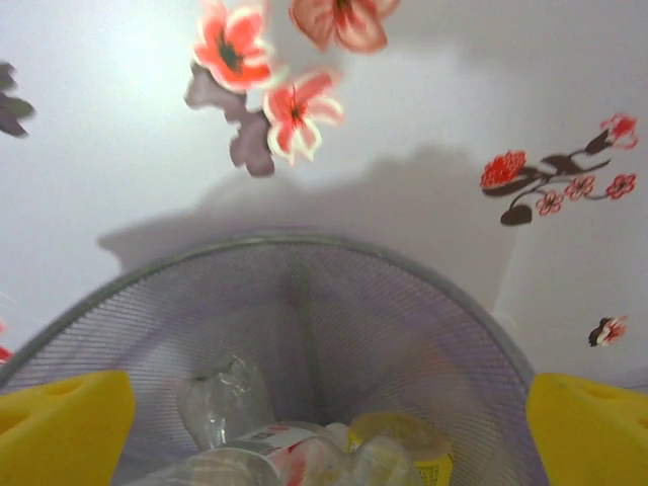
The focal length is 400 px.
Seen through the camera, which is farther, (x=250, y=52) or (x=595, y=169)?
(x=595, y=169)

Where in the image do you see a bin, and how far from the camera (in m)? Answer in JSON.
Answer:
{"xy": [304, 294], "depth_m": 0.292}

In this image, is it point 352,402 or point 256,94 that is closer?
point 256,94

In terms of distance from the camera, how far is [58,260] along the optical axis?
10.78 inches

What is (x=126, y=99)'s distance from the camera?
0.715ft

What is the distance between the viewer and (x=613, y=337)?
399 millimetres

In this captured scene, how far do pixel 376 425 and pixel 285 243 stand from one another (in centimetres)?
13.5

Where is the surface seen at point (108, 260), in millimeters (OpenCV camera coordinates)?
(-152, 13, 279)

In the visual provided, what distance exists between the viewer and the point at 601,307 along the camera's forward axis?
1.209 feet

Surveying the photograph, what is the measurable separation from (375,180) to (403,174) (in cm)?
1.9

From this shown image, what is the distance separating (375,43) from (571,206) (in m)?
0.20

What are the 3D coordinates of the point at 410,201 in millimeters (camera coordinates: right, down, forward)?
(61, -29, 279)

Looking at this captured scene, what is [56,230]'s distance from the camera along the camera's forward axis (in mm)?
260

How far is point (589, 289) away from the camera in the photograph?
1.157 ft

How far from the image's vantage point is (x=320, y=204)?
0.893ft

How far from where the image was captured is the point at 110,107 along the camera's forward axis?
0.720 ft

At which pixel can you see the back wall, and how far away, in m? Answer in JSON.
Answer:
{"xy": [406, 191], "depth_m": 0.274}

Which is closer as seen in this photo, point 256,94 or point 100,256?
point 256,94

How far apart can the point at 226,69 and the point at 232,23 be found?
2.3 cm
